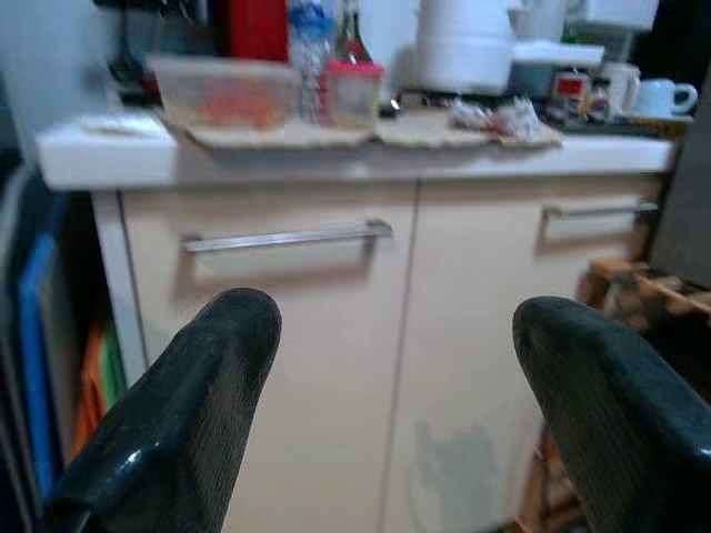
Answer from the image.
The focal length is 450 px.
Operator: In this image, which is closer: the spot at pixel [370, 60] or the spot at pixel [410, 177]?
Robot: the spot at pixel [410, 177]
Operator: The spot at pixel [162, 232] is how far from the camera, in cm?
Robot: 38.9 cm
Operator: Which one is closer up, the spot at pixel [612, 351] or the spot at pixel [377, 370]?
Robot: the spot at pixel [612, 351]
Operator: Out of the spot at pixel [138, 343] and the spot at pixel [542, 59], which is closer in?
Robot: the spot at pixel [138, 343]
